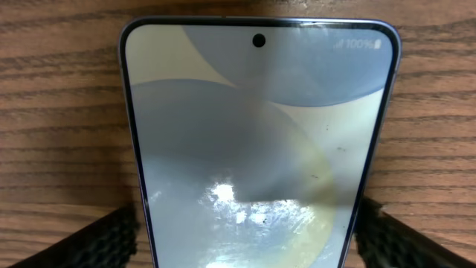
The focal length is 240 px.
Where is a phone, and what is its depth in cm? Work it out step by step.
Pixel: (258, 92)
Opposite edges: (133, 142), (376, 142)
Size in the image = 376 − 133 = 243 px
Physical size ≈ 7.9 cm
Depth = focal length × physical size / size in the image = 240 × 7.9 / 243 = 7.8 cm
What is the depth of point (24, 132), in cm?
8.4
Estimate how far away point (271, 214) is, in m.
0.088
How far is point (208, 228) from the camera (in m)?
0.091
